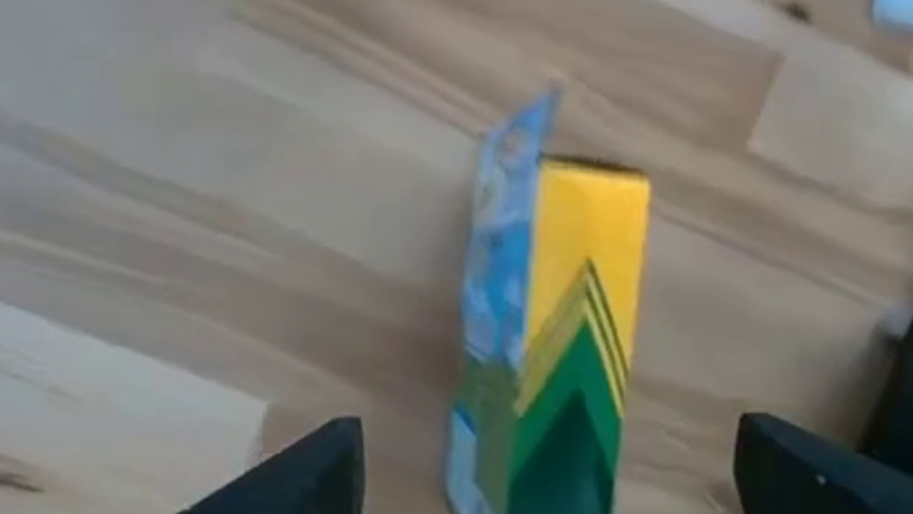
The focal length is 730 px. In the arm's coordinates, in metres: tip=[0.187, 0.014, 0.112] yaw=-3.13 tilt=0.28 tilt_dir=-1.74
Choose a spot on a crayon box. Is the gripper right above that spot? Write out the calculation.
Crayon box: pixel (546, 414)
Where the gripper would land: (530, 388)
Offset right in the picture ≈ 0.004 m
Offset up in the picture ≈ -0.005 m
Picture right, in the arm's axes = (cos(yaw), sin(yaw)) = (cos(-3.13), sin(-3.13)) = (-1.000, -0.012)
Picture up, in the arm's axes = (-sin(yaw), cos(yaw)) = (0.012, -1.000)
Move = offset right × picture right + offset up × picture up = 0.004 × (-1.000, -0.012) + (-0.005) × (0.012, -1.000) = (-0.004, 0.005) m
New position = tip + move = (0.187, 0.014) + (-0.004, 0.005) = (0.183, 0.019) m
Length of the move = √((-0.004)² + 0.005²) = 0.006 m
Lined up (within 0.02 m)? 0.006 < 0.02, so yes
